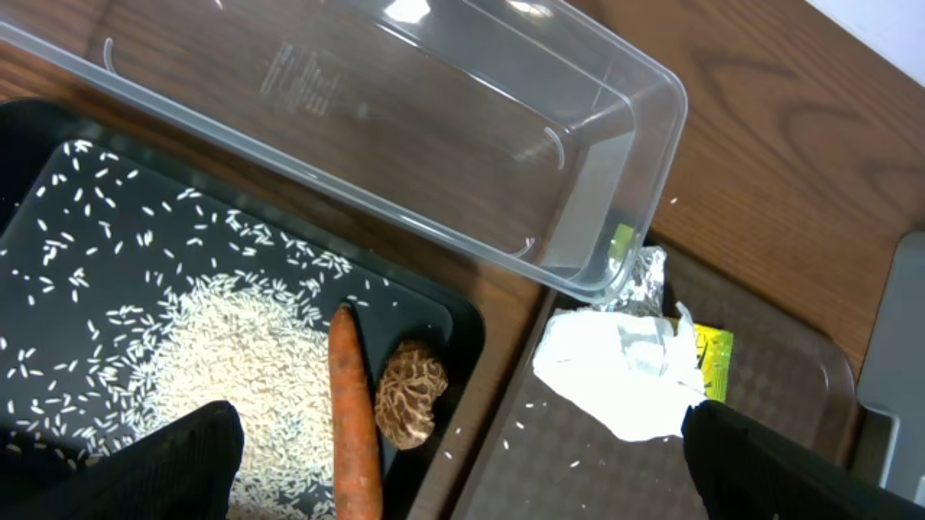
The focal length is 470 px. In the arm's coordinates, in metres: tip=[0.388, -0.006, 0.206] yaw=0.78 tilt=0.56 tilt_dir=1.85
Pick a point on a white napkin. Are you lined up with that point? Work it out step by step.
White napkin: pixel (614, 360)
Where the gripper would land: (366, 322)
Offset right in the image ≈ 0.156 m
Offset up in the image ≈ -0.024 m
Image right, in the arm's axes = (cos(yaw), sin(yaw)) = (cos(0.78), sin(0.78)) = (0.711, 0.703)
Image up, in the arm's axes = (-sin(yaw), cos(yaw)) = (-0.703, 0.711)
Move = offset right × image right + offset up × image up = 0.156 × (0.711, 0.703) + (-0.024) × (-0.703, 0.711) = (0.128, 0.093) m
New position = tip + move = (0.388, -0.006) + (0.128, 0.093) = (0.516, 0.087) m
Length of the move = √(0.128² + 0.093²) = 0.158 m
Lined up (within 0.02 m)? 0.158 ≥ 0.02, so no
